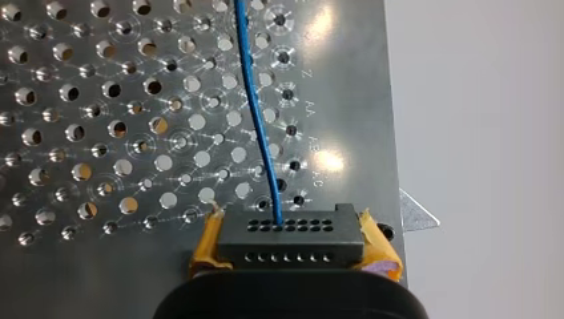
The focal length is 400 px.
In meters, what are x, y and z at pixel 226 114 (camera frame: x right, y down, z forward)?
(-0.031, -0.030, 0.217)

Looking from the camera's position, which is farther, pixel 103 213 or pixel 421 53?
pixel 421 53

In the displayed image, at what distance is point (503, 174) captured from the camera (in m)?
0.273

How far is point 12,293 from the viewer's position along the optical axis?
20.2 centimetres

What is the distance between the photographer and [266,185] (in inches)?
8.80

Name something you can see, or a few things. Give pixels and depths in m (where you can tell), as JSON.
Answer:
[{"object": "bench", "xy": [99, 118], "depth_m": 0.205}, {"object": "black connector", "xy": [291, 234]}, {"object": "blue cable", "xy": [256, 125]}]

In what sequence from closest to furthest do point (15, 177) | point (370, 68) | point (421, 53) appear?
point (15, 177) → point (370, 68) → point (421, 53)

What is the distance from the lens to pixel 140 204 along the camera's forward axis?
0.692 ft

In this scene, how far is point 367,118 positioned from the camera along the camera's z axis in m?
0.232

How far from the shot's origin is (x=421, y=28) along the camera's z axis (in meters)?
0.252

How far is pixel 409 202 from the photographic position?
25.8 centimetres

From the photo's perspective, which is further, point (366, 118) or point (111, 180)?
point (366, 118)

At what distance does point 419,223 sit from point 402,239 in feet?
0.092

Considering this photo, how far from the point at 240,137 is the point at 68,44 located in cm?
9.6

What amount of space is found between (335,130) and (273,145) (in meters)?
0.037

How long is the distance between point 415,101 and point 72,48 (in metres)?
0.198

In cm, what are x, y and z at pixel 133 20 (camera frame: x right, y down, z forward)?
(-7.6, -7.6, 20.5)

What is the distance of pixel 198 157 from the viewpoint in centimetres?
21.5
